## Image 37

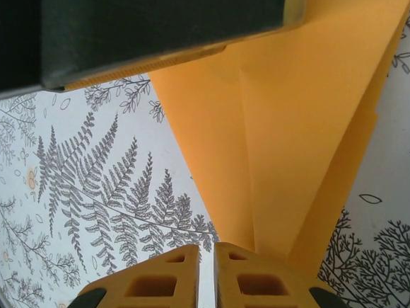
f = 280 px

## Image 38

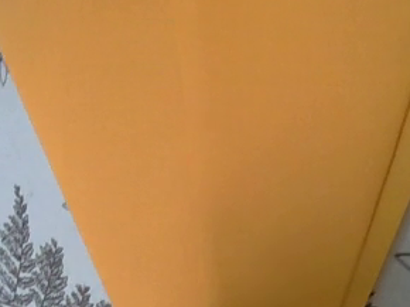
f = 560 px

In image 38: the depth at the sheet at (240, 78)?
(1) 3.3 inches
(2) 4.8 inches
1
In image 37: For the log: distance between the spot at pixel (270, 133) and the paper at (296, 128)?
0.3 inches.
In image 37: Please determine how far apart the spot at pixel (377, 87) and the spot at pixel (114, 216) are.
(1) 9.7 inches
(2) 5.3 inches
2
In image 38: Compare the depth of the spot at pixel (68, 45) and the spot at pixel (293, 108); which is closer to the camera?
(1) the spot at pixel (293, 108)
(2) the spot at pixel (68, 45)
1
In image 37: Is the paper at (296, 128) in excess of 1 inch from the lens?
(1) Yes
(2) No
1
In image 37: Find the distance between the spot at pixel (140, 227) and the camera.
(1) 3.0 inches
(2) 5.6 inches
2
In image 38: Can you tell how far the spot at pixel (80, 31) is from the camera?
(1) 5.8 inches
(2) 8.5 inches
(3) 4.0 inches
3
